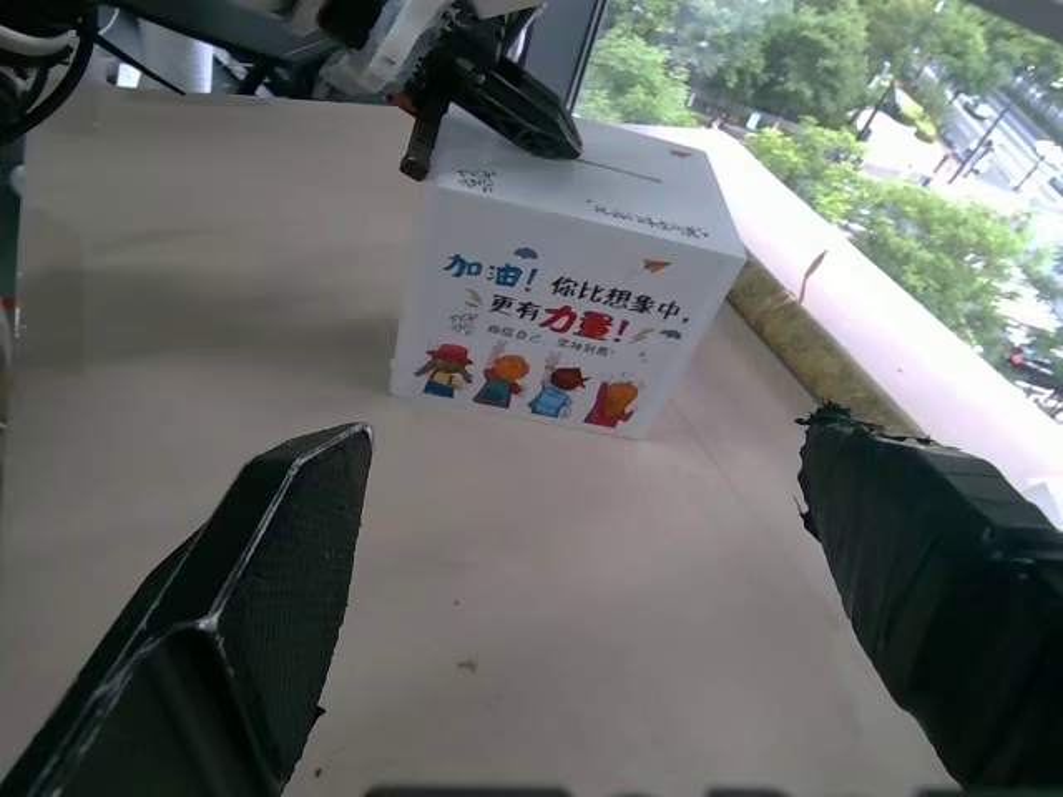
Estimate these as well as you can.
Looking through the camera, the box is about 36 cm away.
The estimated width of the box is 17 cm.
